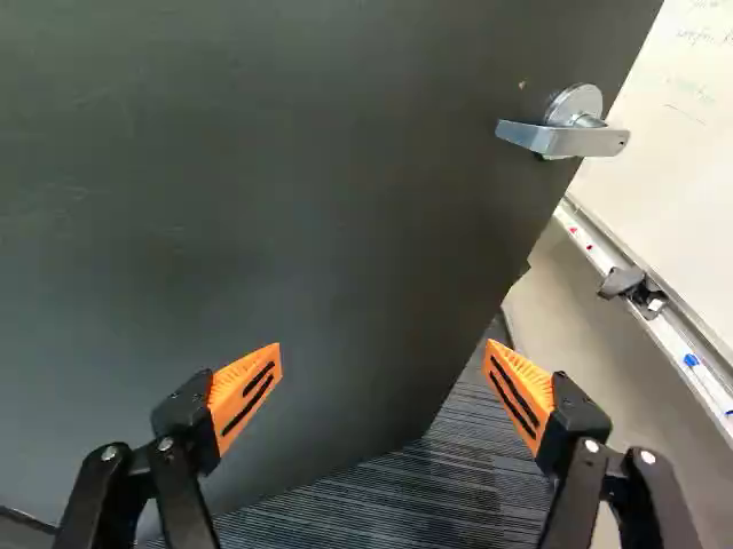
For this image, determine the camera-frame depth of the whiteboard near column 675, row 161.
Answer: The camera is 64.7 centimetres from the whiteboard near column 675, row 161.
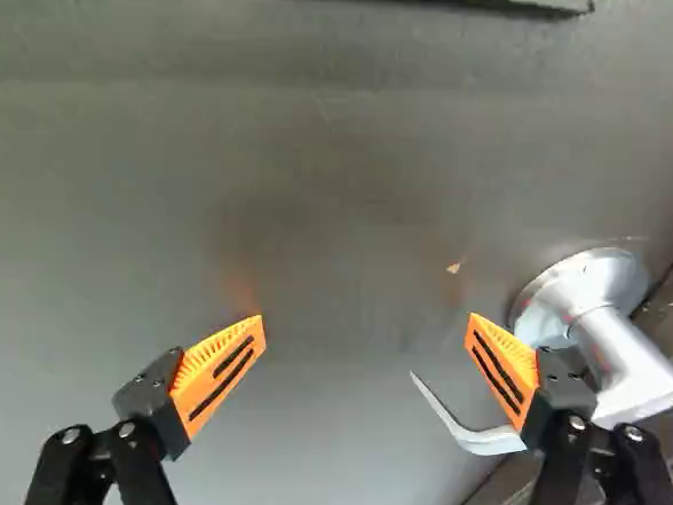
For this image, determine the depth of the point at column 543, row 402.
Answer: The camera is 10.3 centimetres from the point at column 543, row 402.
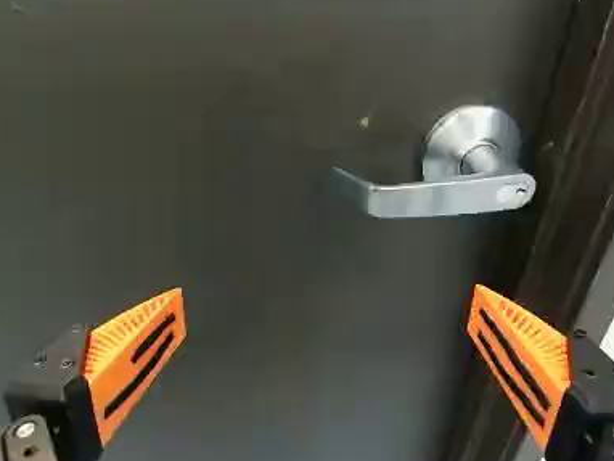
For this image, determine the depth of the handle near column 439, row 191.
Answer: The camera is 25.8 centimetres from the handle near column 439, row 191.
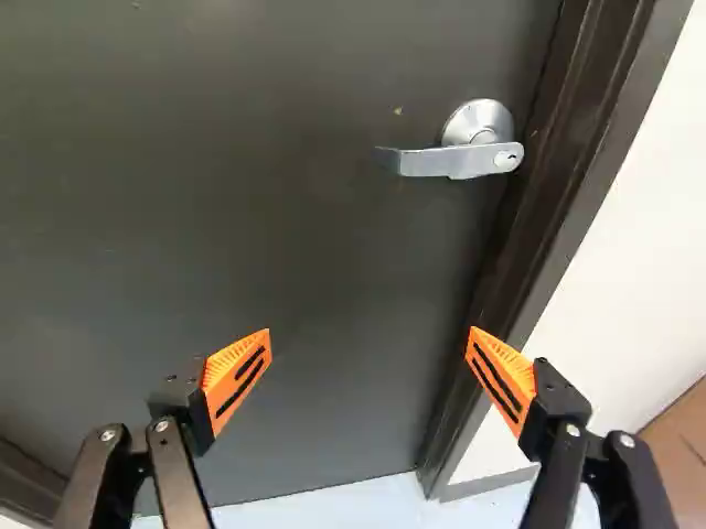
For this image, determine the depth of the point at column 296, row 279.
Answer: The camera is 37.7 centimetres from the point at column 296, row 279.
